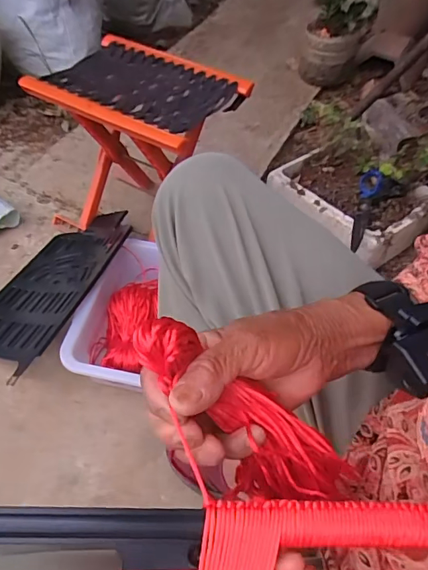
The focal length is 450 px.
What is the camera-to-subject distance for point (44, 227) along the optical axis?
1.04m

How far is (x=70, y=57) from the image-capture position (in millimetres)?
1380

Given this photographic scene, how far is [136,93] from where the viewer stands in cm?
79.7

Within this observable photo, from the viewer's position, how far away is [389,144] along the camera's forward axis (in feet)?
4.12

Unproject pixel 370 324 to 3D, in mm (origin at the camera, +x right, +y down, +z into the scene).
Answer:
(105, 28, 307)

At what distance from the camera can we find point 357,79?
1.54 metres

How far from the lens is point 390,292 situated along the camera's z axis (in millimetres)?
322

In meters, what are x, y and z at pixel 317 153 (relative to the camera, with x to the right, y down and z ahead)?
(0.239, -0.303, 1.101)

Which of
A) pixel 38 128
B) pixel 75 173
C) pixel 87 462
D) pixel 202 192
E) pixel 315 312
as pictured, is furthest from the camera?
pixel 38 128

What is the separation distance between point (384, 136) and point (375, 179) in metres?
0.25

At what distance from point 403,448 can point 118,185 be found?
99.5 centimetres

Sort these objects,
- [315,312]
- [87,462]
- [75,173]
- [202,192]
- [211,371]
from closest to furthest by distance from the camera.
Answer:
[211,371] → [315,312] → [202,192] → [87,462] → [75,173]

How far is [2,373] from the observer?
0.76 meters

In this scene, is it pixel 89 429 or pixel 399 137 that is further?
pixel 399 137

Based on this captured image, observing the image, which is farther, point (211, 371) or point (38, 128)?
point (38, 128)

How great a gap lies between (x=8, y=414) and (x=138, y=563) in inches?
23.67

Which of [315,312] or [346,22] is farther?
[346,22]

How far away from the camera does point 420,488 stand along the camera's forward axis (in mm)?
269

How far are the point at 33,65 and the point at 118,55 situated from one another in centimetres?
67.9

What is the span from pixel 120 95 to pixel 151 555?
737 millimetres

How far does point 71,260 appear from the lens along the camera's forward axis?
897 millimetres

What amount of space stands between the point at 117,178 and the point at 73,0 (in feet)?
2.13

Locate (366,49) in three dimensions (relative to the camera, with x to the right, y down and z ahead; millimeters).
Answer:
(489, -755, 1559)
